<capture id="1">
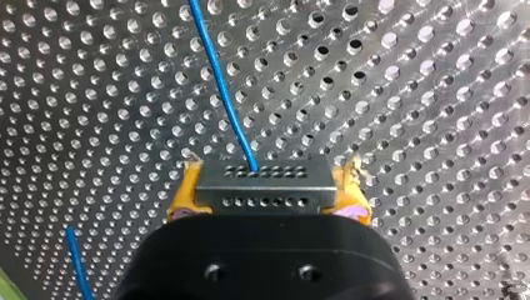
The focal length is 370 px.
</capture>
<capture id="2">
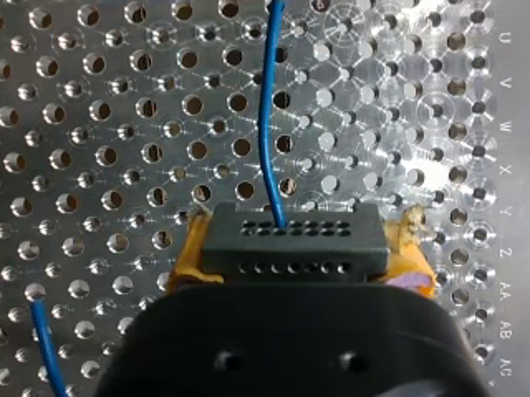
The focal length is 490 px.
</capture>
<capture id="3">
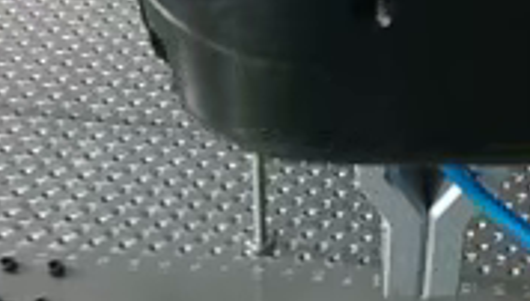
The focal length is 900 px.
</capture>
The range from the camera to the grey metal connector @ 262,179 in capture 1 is 12 centimeters.
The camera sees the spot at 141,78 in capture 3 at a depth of 73 centimeters.
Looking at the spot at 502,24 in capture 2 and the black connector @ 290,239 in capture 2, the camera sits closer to the black connector @ 290,239 in capture 2.
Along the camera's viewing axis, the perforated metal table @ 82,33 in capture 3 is 77 centimeters out.
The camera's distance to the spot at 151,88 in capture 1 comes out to 28 centimeters.
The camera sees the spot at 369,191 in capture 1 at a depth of 28 centimeters.
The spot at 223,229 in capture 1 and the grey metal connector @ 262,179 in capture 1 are 4 centimeters apart.
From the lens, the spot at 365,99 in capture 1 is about 25 centimeters away.
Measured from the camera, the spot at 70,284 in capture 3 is 59 centimeters away.
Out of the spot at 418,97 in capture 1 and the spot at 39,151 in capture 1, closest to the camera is the spot at 418,97 in capture 1.
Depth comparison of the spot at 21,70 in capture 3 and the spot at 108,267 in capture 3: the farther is the spot at 21,70 in capture 3.
